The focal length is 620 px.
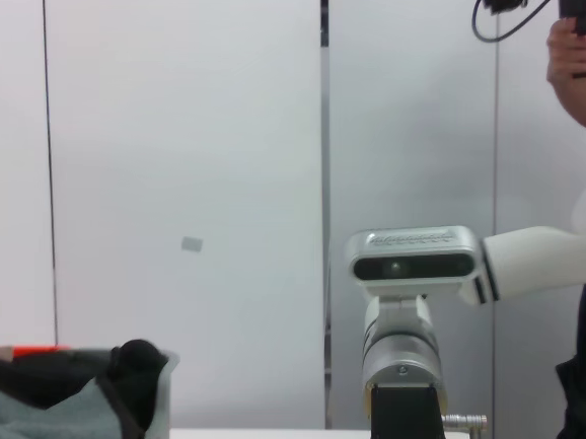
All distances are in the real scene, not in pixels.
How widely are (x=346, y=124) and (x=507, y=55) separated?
1.064 ft

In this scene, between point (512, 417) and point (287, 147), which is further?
point (512, 417)

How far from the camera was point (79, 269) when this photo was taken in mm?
876

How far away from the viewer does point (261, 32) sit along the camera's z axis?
0.868 metres

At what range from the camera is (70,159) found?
0.857 metres

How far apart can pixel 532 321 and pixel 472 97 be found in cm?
42.3

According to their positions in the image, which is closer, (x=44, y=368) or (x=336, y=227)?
(x=44, y=368)

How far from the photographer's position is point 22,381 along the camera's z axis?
51.3cm

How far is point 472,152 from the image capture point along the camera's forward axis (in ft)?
3.848

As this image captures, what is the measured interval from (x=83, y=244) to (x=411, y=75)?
0.656m

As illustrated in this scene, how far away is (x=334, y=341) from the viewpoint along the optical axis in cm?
97.5

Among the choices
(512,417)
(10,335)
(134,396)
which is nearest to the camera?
(134,396)

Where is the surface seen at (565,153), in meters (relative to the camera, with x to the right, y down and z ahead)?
(0.516, -0.125, 1.188)

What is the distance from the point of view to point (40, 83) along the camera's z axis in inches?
32.16

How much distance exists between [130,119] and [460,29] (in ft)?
2.101

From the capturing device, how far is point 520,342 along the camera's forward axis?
1.118 m

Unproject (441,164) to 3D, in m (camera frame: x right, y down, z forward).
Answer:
(0.280, -0.103, 1.170)

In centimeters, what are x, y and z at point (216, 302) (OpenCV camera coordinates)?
(-11.1, 12.1, 89.6)

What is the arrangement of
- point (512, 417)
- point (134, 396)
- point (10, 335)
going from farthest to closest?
point (512, 417) > point (10, 335) > point (134, 396)

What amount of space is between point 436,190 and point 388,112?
6.82 inches

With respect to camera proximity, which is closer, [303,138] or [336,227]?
[303,138]

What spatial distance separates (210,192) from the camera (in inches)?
34.75

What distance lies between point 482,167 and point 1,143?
82.4 centimetres
